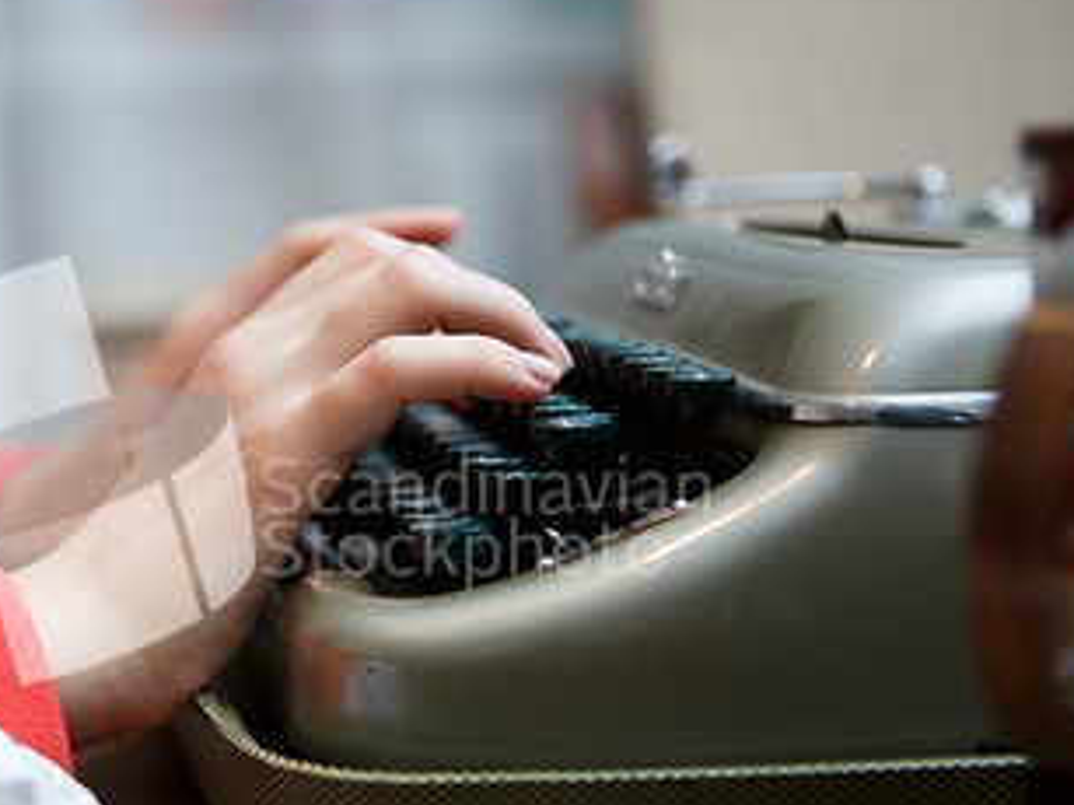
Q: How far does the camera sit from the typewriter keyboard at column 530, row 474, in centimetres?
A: 61.0 cm.
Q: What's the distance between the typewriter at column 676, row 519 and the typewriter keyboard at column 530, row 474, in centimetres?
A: 6.5 cm.
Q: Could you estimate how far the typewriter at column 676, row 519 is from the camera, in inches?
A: 21.9 in.
